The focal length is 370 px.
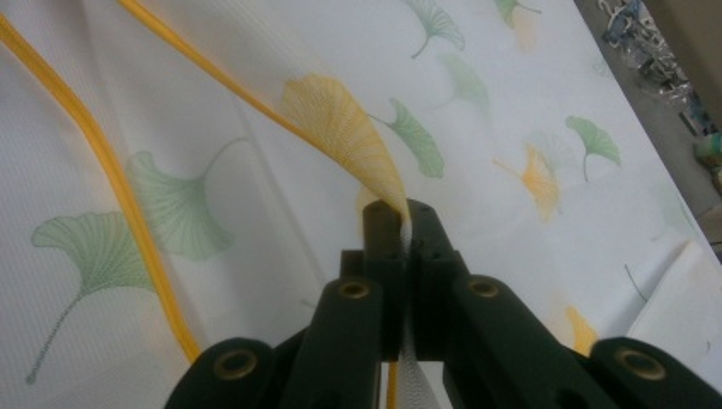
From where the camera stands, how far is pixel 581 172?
10.32 inches

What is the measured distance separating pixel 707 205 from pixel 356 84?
1.646 meters

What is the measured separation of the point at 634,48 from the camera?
1.315 m

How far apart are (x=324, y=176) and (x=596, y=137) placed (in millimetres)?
229

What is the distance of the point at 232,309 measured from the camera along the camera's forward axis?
14.8 centimetres

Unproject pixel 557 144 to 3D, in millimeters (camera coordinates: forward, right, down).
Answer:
(262, 141, -45)

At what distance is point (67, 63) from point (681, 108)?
184.8cm

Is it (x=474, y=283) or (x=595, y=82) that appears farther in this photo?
(x=595, y=82)

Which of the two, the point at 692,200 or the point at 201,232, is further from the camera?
the point at 692,200

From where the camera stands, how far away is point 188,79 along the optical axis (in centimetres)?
17.0

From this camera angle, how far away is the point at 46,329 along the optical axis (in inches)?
4.92

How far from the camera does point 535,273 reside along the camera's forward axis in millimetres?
214

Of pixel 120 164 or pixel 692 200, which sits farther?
pixel 692 200

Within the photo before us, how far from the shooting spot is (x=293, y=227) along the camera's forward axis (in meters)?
0.168

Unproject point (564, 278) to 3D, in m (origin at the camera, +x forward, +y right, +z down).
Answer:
(0.222, 0.124, 0.043)

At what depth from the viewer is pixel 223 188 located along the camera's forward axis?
162 mm

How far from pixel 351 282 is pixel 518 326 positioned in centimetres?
3.1

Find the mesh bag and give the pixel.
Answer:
[213, 171]
